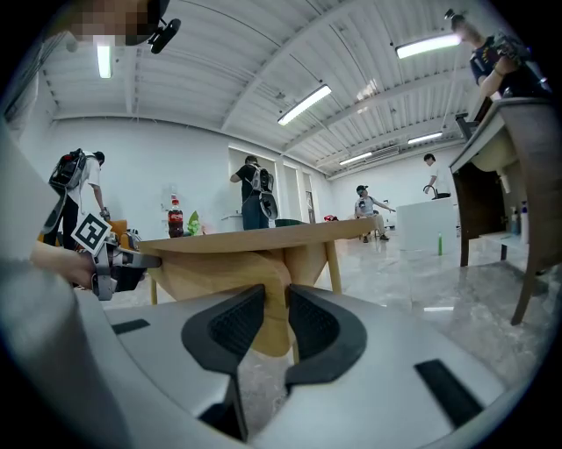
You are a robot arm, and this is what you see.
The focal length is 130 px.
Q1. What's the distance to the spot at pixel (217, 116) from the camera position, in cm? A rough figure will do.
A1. Somewhere near 223 cm.

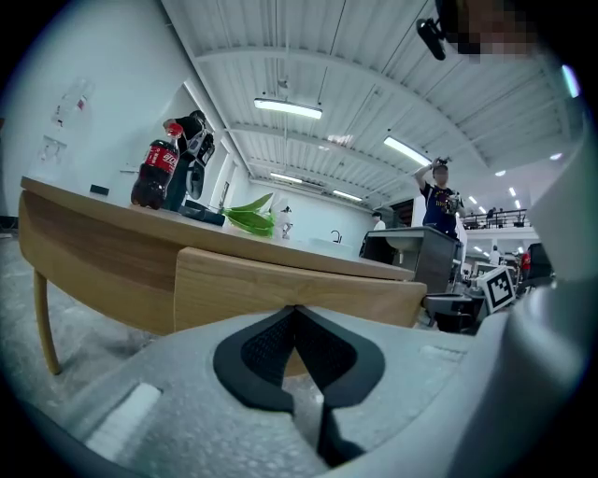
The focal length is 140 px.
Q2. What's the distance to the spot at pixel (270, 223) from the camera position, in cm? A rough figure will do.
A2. Somewhere near 24 cm.

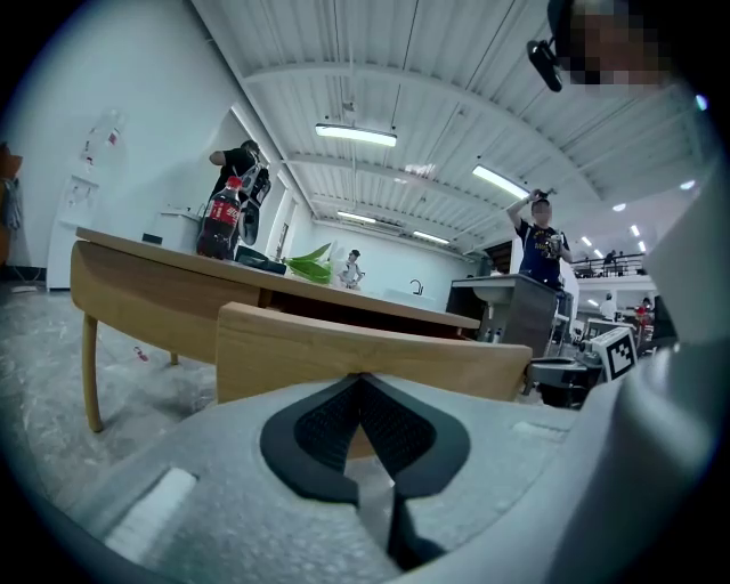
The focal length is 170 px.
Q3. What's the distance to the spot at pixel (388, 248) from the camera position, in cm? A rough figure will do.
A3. Somewhere near 518 cm.

